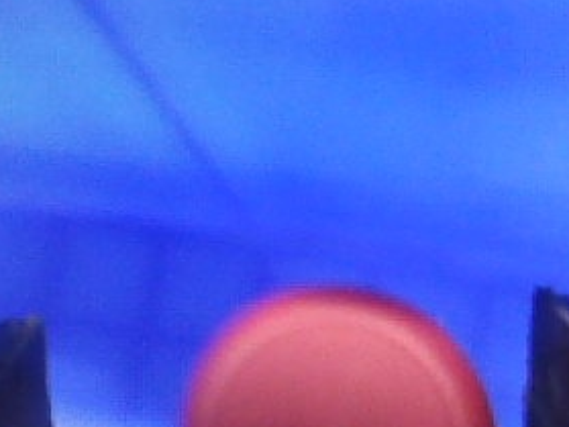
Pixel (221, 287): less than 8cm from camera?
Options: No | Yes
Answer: No
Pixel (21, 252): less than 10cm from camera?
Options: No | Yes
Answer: No
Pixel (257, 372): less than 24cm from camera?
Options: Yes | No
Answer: Yes
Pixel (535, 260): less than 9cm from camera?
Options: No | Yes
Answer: No
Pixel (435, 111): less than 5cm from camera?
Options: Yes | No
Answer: No
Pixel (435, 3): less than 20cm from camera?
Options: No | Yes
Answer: Yes
